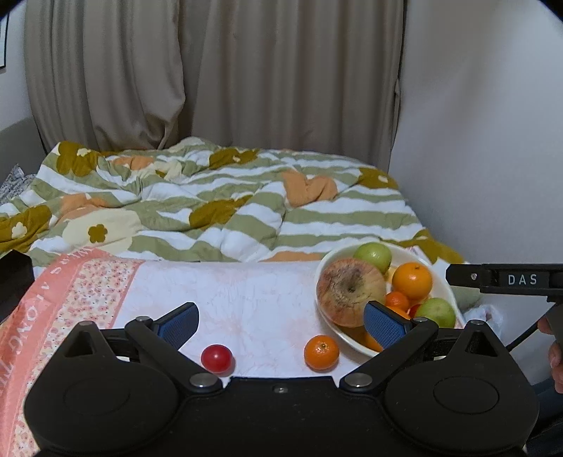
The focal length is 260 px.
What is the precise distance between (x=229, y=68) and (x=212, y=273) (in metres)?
1.18

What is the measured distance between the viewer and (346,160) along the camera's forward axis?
1.23m

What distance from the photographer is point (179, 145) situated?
1190 millimetres

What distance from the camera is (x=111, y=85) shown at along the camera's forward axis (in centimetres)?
93.6

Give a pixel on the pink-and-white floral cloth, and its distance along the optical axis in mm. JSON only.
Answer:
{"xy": [246, 292], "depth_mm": 339}

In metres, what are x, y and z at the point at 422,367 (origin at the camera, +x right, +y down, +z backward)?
(0.041, 0.035, -0.062)

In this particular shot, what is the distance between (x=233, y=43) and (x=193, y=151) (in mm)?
597

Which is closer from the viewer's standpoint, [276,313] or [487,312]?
[276,313]

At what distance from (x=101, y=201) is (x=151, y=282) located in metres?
0.67

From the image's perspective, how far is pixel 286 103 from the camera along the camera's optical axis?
120.7 cm

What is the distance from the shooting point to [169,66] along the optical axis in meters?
0.94

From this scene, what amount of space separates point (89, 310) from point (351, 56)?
1.44 meters

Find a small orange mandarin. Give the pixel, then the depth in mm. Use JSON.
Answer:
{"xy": [321, 352], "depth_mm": 250}

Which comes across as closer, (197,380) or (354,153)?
(197,380)

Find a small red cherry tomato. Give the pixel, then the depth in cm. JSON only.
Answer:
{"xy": [217, 358], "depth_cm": 24.1}

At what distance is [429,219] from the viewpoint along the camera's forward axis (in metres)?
0.99

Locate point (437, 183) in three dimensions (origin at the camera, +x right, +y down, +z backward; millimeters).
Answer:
(629, -250, -912)

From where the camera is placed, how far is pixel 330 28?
0.94 m

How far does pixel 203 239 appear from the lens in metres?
0.63
